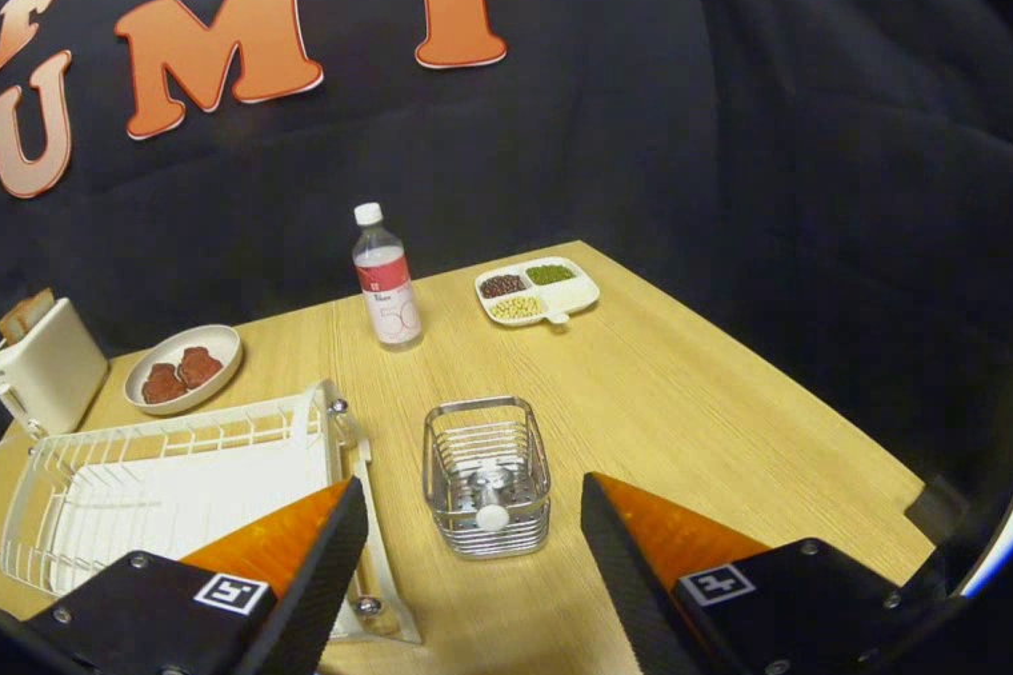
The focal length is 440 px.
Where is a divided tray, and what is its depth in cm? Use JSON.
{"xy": [539, 291], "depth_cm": 54.0}
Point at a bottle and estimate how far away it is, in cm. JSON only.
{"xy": [385, 279], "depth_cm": 44.9}
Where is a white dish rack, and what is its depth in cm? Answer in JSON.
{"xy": [161, 484], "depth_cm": 32.0}
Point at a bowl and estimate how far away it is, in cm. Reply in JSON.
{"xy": [184, 370], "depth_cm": 48.5}
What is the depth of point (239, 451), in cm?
36.2
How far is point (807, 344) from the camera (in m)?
0.66
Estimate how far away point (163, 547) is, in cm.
25.1
